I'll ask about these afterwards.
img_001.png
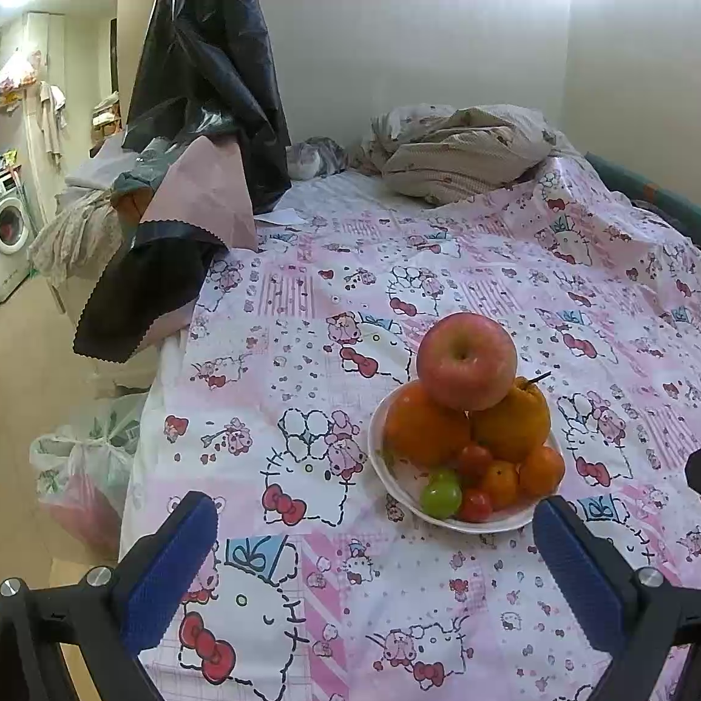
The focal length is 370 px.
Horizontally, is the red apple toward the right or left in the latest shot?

Right

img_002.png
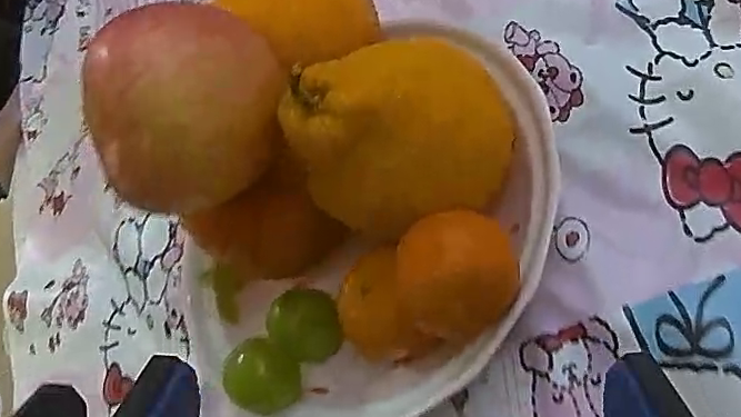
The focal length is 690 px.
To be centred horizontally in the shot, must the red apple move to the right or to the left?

Right

